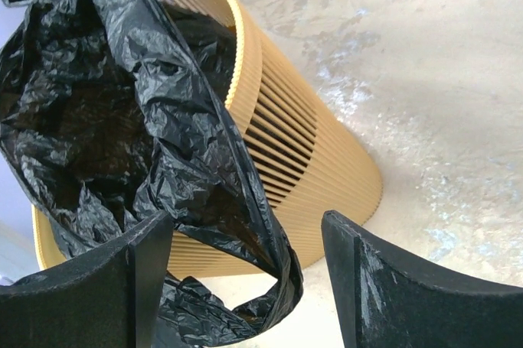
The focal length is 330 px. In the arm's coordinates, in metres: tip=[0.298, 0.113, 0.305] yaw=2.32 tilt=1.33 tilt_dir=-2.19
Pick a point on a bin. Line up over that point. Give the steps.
Bin: pixel (317, 168)
Where the gripper would land: (255, 242)
Offset right in the image ≈ -0.009 m (measured in the arm's xy plane; from this camera angle, the point appears right of the landing spot)
Offset up in the image ≈ 0.078 m
Image right, in the arm's axes = (cos(yaw), sin(yaw)) = (cos(2.32), sin(2.32)) = (-0.681, 0.732)
Image up, in the arm's axes = (-sin(yaw), cos(yaw)) = (-0.732, -0.681)
Move = offset right · image right + offset up · image up = -0.009 · (-0.681, 0.732) + 0.078 · (-0.732, -0.681) = (-0.051, -0.060) m
New position = tip + move = (0.298, 0.113) + (-0.051, -0.060) = (0.247, 0.053) m
Length of the move = √((-0.051)² + (-0.060)²) = 0.079 m
Lined up to begin with (within 0.02 m)? 0.079 ≥ 0.02, so no
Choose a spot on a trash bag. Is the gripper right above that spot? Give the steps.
Trash bag: pixel (119, 141)
Where the gripper would land: (255, 242)
Offset right in the image ≈ -0.215 m
Offset up in the image ≈ 0.155 m
Image right, in the arm's axes = (cos(yaw), sin(yaw)) = (cos(2.32), sin(2.32)) = (-0.681, 0.732)
Image up, in the arm's axes = (-sin(yaw), cos(yaw)) = (-0.732, -0.681)
Move = offset right · image right + offset up · image up = -0.215 · (-0.681, 0.732) + 0.155 · (-0.732, -0.681) = (0.033, -0.263) m
New position = tip + move = (0.298, 0.113) + (0.033, -0.263) = (0.331, -0.150) m
Length of the move = √(0.033² + (-0.263)²) = 0.265 m
Lined up (within 0.02 m)? 0.265 ≥ 0.02, so no
